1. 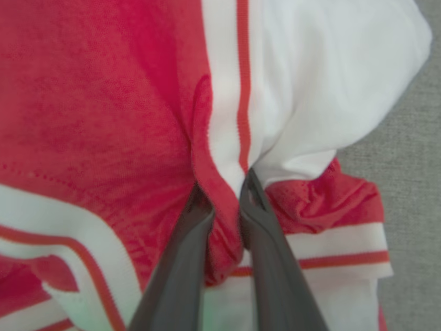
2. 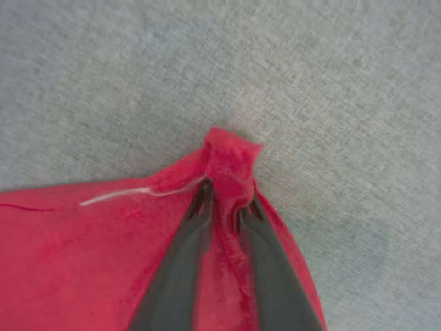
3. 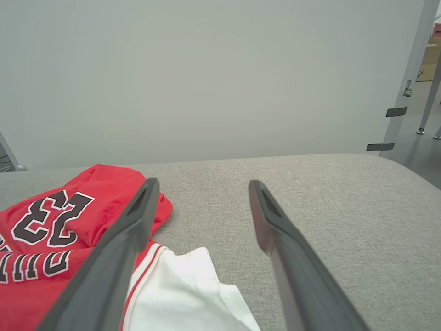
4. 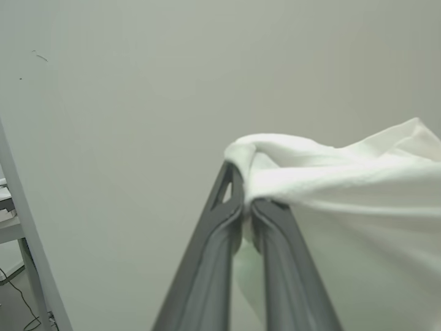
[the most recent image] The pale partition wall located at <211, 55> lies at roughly fifty-seven centimetres from the camera.
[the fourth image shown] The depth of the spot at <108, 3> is fifty-six centimetres.
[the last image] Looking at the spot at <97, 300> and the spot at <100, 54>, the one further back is the spot at <97, 300>.
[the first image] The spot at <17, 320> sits nine centimetres from the camera.
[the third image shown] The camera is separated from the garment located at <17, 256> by twenty-one centimetres.
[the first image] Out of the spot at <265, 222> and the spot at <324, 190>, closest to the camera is the spot at <265, 222>.
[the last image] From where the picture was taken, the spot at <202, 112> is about fifty-nine centimetres away.
